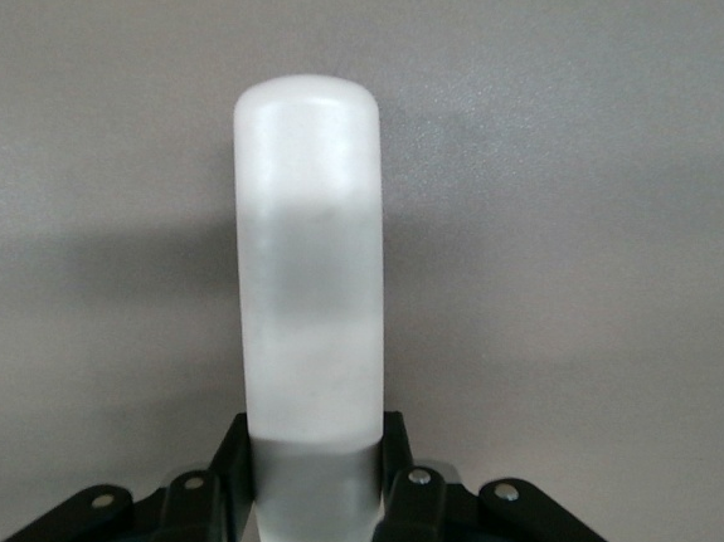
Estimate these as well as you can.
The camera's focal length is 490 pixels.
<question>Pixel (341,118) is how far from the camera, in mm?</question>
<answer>117</answer>
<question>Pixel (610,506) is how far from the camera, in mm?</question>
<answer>201</answer>
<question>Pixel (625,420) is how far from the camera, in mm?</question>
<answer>196</answer>
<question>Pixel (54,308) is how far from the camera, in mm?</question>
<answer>186</answer>
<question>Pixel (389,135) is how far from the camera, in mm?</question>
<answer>177</answer>
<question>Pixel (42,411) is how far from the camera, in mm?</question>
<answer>193</answer>
